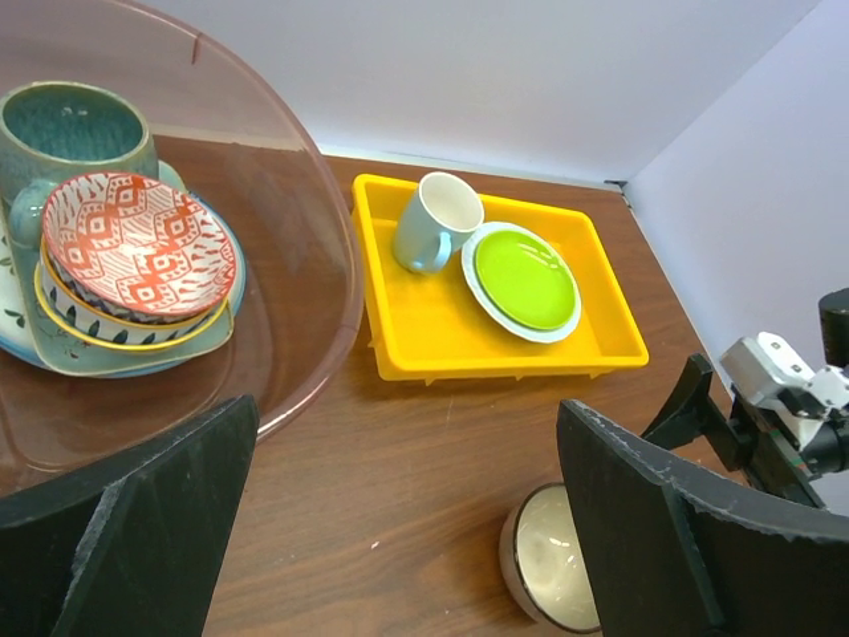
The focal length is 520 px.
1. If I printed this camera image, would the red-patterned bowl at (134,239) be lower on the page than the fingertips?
no
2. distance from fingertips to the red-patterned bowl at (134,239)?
326 millimeters
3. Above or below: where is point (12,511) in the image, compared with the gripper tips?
below
